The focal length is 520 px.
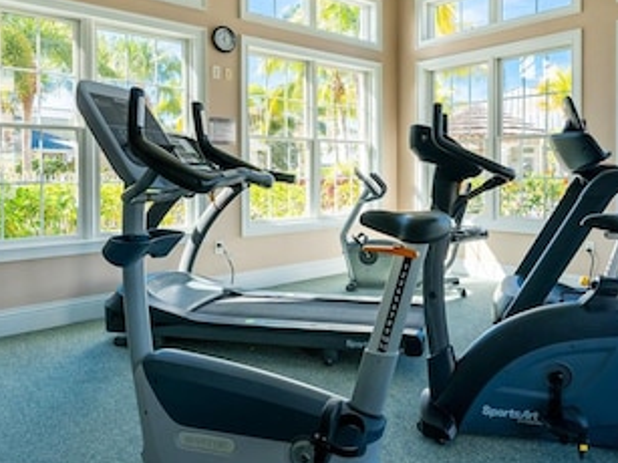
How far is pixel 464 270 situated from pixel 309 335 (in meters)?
2.90

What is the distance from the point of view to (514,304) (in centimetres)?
233

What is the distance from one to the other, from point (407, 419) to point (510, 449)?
47 cm

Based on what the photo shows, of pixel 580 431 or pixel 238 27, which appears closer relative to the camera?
pixel 580 431

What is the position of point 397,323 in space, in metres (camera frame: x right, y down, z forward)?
(0.23, 0.23, 1.35)

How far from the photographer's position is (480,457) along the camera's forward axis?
2.13m

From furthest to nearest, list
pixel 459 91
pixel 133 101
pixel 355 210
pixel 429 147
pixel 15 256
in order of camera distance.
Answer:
pixel 459 91, pixel 355 210, pixel 15 256, pixel 429 147, pixel 133 101

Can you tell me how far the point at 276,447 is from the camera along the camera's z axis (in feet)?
5.08

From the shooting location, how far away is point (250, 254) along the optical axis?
5055 mm

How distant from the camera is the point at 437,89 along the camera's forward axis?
582 cm

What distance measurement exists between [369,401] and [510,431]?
1.14 m

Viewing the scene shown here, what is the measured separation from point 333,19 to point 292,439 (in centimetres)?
498

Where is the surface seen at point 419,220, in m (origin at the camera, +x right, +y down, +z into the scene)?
(0.28, -0.03, 1.29)

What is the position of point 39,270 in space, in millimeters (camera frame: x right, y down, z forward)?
(-1950, 258, 3971)

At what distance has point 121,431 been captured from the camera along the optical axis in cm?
243

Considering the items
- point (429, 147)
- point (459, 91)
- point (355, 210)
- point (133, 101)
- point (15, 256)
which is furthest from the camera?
point (459, 91)

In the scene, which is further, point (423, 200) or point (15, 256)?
point (423, 200)

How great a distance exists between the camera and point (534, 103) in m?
4.95

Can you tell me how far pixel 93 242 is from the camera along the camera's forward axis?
419 centimetres

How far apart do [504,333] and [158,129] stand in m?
1.61

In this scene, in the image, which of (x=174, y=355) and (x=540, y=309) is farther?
(x=540, y=309)

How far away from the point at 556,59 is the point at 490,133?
3.29ft

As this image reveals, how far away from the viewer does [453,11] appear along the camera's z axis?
5.53 m
